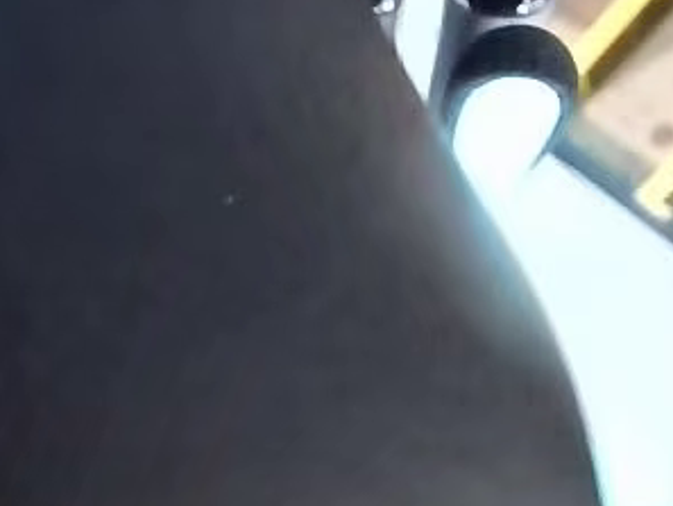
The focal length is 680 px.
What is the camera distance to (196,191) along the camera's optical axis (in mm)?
64

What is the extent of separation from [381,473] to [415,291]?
0.066 ft

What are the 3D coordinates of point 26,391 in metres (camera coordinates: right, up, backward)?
(-0.025, -0.011, -0.052)

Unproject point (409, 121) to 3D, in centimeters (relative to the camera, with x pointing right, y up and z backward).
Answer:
(0.7, 1.2, -6.6)

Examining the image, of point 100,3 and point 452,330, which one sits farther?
point 452,330

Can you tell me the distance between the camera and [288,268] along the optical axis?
68mm

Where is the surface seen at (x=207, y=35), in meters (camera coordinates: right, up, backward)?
(-0.012, 0.020, -0.061)

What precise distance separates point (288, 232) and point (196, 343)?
0.016 meters

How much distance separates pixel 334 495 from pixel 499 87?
101 mm

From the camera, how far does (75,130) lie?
2.35 inches

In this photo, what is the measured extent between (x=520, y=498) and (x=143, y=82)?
59mm

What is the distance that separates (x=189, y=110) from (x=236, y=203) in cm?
1.0

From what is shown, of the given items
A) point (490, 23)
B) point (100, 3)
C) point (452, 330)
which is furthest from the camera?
point (490, 23)

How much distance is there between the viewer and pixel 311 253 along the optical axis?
7.0 centimetres

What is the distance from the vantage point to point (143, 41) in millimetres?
63

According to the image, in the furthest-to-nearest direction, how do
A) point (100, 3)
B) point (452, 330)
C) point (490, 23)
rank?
point (490, 23) > point (452, 330) > point (100, 3)

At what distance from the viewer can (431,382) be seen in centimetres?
7.4

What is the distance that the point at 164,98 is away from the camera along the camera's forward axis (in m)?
0.065

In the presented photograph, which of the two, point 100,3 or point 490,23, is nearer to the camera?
point 100,3

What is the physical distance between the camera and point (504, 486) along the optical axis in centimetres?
7.6

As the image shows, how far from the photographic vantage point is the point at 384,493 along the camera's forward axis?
0.216 ft

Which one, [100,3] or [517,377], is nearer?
[100,3]
